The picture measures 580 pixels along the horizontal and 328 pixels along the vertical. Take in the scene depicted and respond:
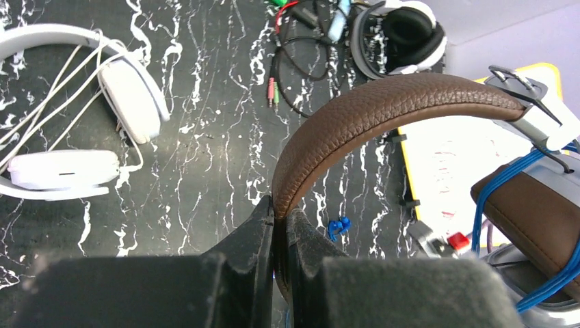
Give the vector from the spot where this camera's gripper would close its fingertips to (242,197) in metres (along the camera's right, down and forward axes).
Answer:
(-0.062, 0.029, 0.305)

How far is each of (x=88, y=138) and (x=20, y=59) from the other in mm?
102

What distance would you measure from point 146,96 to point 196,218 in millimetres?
181

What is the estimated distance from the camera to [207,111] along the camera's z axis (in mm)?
425

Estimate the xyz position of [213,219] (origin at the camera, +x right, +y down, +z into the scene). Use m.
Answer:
(-0.103, 0.076, 0.430)

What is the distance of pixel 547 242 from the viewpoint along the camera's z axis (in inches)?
6.12

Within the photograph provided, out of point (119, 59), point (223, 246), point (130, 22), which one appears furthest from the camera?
point (130, 22)

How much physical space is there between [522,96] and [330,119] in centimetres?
7.6

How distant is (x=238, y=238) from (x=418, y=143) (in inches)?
24.22

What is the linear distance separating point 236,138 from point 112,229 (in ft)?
0.669

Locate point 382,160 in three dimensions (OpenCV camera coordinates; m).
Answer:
(0.210, -0.013, 0.633)

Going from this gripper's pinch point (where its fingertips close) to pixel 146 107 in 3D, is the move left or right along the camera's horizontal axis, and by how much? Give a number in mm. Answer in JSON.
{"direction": "left", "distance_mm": 146}

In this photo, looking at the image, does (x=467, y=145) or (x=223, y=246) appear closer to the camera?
(x=223, y=246)

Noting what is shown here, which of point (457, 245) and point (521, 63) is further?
point (521, 63)

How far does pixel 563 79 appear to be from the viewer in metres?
0.610

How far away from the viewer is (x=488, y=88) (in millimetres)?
102

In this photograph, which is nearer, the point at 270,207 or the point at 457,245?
the point at 270,207

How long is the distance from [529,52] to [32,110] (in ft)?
3.013

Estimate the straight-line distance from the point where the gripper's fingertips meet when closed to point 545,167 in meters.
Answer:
0.147

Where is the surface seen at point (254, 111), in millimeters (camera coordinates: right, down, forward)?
(-47, -87, 468)

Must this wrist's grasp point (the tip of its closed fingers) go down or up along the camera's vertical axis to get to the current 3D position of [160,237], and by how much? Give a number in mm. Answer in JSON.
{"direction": "down", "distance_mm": 76}

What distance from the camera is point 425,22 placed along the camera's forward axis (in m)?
0.574

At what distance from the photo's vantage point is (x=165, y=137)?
15.50 inches

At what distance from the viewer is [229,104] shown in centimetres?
44.4

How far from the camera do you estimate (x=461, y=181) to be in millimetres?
617

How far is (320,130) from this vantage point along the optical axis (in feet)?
0.353

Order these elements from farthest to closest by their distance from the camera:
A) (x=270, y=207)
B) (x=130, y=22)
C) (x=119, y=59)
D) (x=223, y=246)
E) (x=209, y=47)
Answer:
(x=209, y=47) → (x=130, y=22) → (x=119, y=59) → (x=270, y=207) → (x=223, y=246)
